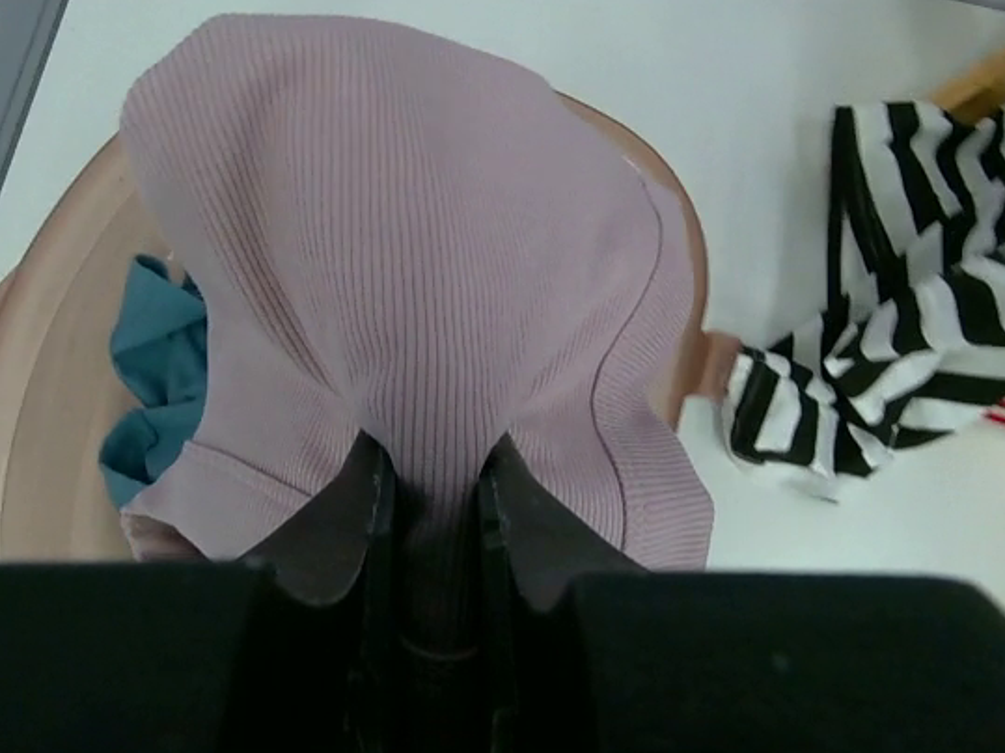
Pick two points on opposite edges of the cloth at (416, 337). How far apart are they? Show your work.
True size ≈ 11.8 cm
Edges: (415, 29), (418, 648)
Size in pixels = √((418 − 415)² + (648 − 29)²) = 619 px
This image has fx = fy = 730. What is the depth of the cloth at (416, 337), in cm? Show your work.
Distance = focal length × true size / size in pixels = 730 × 11.8 / 619 = 13.9 cm
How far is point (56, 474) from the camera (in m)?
0.403
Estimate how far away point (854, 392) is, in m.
0.434
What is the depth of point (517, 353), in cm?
13.4
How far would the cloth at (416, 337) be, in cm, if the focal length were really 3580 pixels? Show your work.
Distance = focal length × true size / size in pixels = 3580 × 11.8 / 619 = 68.2 cm
